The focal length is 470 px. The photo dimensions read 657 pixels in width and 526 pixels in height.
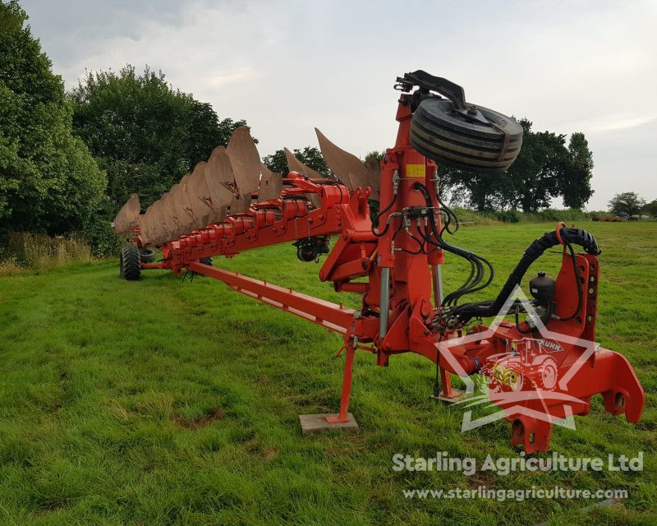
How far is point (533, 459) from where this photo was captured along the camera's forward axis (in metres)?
3.58

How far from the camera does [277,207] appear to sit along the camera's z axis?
240 inches

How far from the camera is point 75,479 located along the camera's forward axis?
130 inches

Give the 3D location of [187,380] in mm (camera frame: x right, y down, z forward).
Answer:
(-1608, 1336, 5410)

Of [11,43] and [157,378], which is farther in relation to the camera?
[11,43]

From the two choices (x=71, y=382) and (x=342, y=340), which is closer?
(x=71, y=382)

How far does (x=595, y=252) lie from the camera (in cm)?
264

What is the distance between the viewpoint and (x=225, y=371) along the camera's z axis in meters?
5.69

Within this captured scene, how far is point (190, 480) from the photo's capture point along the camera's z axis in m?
3.34

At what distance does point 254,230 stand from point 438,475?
12.9 feet

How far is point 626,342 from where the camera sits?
6.28m

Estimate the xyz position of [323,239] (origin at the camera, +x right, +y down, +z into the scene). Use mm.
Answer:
(-65, -287, 5801)

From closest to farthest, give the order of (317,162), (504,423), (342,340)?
(504,423) → (342,340) → (317,162)

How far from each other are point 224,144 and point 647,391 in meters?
28.3

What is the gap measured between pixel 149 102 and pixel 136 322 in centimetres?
2408

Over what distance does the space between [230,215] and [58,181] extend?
12.6 meters

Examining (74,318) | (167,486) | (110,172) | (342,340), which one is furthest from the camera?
(110,172)

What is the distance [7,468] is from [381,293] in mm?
3078

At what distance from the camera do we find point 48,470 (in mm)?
3438

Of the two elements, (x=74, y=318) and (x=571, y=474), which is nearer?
(x=571, y=474)

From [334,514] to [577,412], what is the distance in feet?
5.20

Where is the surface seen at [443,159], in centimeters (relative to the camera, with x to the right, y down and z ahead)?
(72, -65, 299)

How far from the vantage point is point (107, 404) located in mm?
4621
